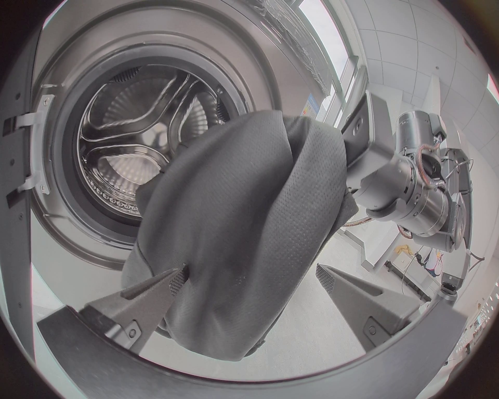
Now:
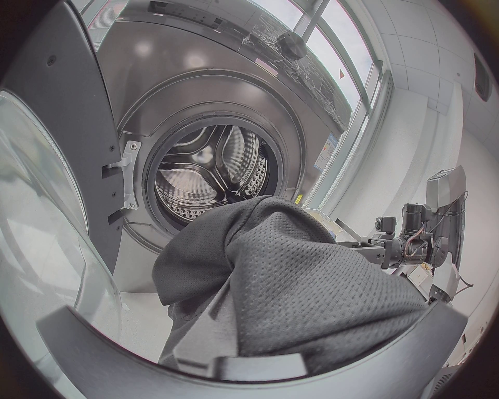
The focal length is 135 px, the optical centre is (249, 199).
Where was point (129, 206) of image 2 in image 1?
[40, 189]
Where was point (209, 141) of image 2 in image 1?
[162, 116]
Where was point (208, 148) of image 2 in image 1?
[163, 127]
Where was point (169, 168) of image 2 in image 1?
[115, 153]
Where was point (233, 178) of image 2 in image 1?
hidden
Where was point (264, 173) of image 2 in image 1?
hidden
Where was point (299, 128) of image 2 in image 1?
[270, 75]
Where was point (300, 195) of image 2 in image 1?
hidden
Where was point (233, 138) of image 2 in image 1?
[193, 114]
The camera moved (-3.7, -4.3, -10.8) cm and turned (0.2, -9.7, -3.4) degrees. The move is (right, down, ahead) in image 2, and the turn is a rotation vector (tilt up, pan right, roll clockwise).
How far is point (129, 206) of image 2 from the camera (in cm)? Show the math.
Same point in image 1: (40, 189)
Lens distortion: too large to triangulate
Depth ~ 20.7 cm
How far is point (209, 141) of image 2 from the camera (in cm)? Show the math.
Same point in image 1: (162, 116)
Lens distortion: too large to triangulate
Depth ~ 47.0 cm
